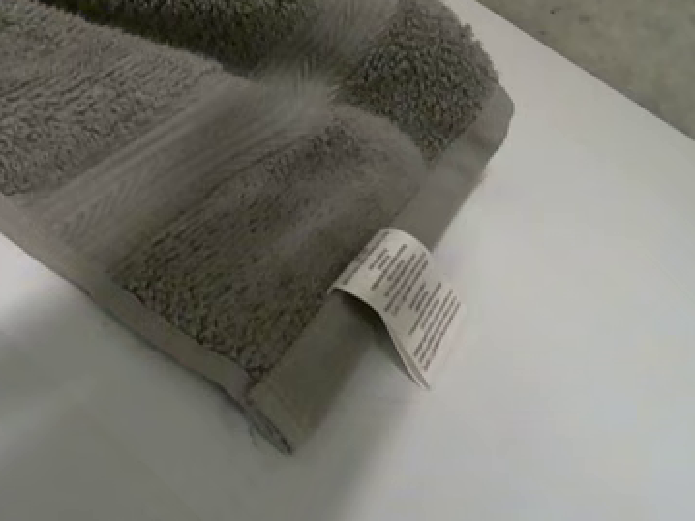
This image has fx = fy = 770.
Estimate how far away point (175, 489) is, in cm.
16.5
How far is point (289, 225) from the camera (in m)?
0.24
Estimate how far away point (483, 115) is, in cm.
31.7
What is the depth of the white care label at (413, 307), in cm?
24.1
